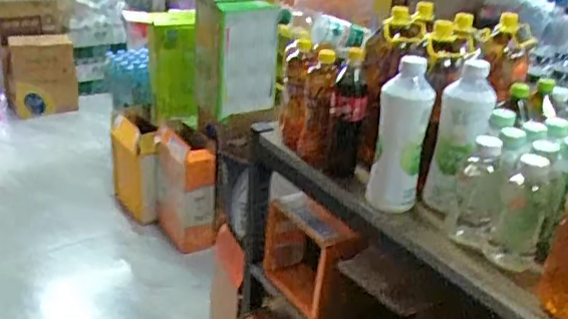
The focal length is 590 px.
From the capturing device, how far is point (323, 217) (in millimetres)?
1256

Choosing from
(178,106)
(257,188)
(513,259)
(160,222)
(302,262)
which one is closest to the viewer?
(513,259)

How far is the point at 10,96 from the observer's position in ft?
8.871

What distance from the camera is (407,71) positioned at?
3.347 ft

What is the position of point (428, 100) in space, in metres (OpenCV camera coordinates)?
(0.264, -0.108, 1.084)

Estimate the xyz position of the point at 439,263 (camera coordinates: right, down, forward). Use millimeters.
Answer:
(245, 164, 936)

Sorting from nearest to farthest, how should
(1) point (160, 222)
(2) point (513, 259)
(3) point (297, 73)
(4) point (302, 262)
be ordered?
(2) point (513, 259) → (3) point (297, 73) → (4) point (302, 262) → (1) point (160, 222)

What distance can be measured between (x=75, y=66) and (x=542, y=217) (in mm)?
2062

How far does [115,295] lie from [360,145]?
1213 mm

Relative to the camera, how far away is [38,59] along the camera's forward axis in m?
2.372

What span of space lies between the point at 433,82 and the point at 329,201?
30.0 cm

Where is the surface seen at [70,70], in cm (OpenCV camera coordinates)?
(-90.6, -37.7, 251.5)

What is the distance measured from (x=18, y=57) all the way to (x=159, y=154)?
719 millimetres

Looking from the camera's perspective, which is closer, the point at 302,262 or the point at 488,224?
the point at 488,224

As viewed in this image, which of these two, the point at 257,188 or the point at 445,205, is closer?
the point at 445,205

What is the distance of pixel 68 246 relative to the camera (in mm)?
2160

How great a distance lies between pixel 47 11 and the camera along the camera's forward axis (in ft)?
7.496

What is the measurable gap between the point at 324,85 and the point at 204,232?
1344mm

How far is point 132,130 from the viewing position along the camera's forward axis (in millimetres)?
2061

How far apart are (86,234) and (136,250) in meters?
0.196

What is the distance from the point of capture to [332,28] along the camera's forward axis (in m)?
1.409

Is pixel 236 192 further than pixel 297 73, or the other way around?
pixel 236 192

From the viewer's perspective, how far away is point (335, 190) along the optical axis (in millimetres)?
1045
